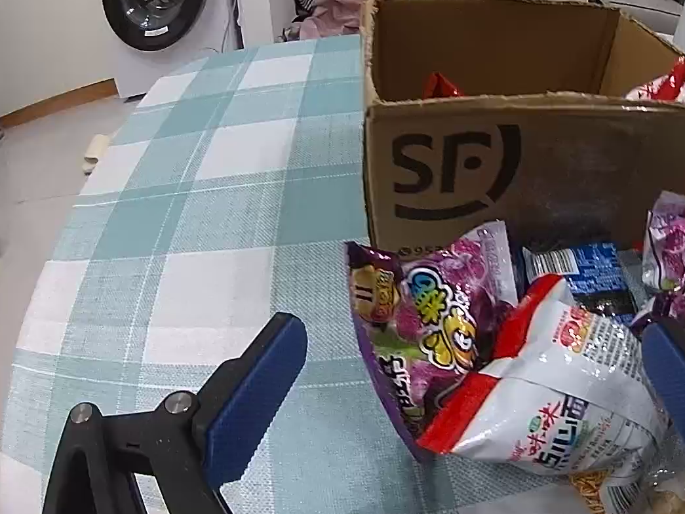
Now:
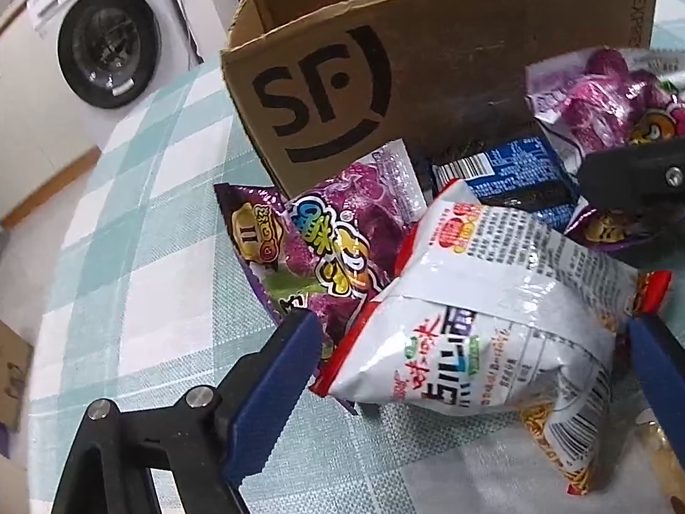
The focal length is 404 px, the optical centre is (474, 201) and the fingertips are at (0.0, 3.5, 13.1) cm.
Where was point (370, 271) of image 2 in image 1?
[473, 349]
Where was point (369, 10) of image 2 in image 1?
[523, 112]
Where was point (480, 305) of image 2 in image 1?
[592, 398]
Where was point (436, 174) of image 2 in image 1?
[529, 261]
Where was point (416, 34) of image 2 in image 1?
[551, 142]
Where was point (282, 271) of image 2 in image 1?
[389, 333]
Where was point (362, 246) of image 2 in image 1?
[470, 327]
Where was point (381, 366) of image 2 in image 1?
[505, 435]
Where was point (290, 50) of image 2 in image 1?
[442, 124]
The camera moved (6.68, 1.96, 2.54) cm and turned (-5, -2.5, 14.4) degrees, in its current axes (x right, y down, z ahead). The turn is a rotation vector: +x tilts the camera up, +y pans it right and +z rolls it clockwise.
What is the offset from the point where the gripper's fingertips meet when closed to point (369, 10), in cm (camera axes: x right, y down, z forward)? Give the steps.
In image 1: (523, 112)
Lens distortion: too large to triangulate
Depth ~ 16.4 cm
Right of the camera ~ -4.8 cm
Down from the camera ~ -8.7 cm
Offset = (right, down, depth) - fingertips = (-4.8, -8.7, 16.4) - (0.0, 3.5, 13.1) = (-4.8, -12.2, 3.3) cm
Between the fingers? no
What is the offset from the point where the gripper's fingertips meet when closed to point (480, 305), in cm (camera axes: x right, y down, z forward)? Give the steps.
In image 1: (592, 398)
Lens distortion: too large to triangulate
Depth ~ 11.7 cm
Right of the camera = (x - centre x) * depth / focal length = (480 - 474) * 11.7 / 404 = 0.2 cm
Down from the camera = (y - centre y) * depth / focal length = (305 - 201) * 11.7 / 404 = 3.0 cm
Offset = (right, down, depth) - fingertips = (0.2, 3.0, 11.7) - (0.0, 3.5, 13.1) = (0.2, -0.5, -1.4) cm
Between the fingers? yes
